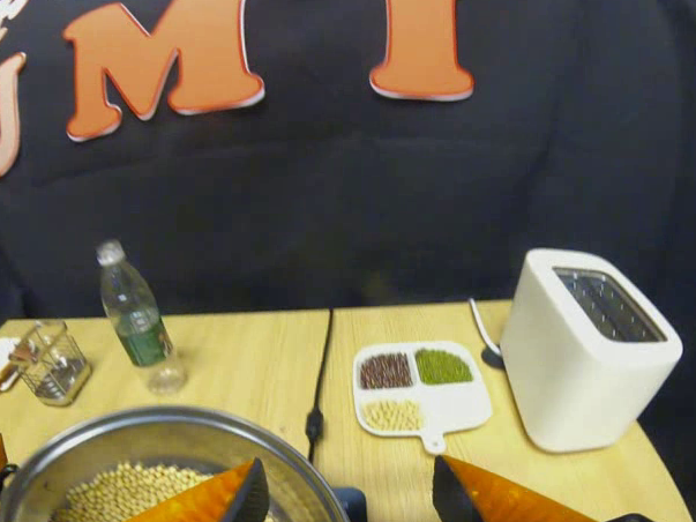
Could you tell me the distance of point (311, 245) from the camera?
24.42 inches

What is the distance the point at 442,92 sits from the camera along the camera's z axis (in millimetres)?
470

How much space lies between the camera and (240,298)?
2.206ft

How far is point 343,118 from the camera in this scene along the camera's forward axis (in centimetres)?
50.9

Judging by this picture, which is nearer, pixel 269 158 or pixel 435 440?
pixel 435 440

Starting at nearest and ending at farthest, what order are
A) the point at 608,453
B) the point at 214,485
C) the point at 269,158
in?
the point at 214,485
the point at 608,453
the point at 269,158

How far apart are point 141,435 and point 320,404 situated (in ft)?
0.728

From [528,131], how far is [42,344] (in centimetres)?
80.6

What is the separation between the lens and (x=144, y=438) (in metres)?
0.236

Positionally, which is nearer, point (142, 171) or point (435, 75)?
point (435, 75)

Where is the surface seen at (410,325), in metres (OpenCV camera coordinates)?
(0.096, 0.110, 0.553)

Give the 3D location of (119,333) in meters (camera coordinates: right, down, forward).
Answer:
(-0.283, 0.092, 0.384)

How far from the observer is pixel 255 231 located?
23.95 inches

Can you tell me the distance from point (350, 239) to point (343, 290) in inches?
4.46

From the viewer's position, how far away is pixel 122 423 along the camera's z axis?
229 mm

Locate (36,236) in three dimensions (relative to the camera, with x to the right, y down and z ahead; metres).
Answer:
(-0.681, -0.091, 0.594)

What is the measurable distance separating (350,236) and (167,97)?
0.404 metres

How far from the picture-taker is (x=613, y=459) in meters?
0.270

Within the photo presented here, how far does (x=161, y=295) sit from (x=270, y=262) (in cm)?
24.9

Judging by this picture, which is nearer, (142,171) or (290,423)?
(290,423)

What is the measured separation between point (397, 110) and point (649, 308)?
43.4cm

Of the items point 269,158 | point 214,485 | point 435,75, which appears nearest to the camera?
point 214,485

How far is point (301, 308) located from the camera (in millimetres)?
680
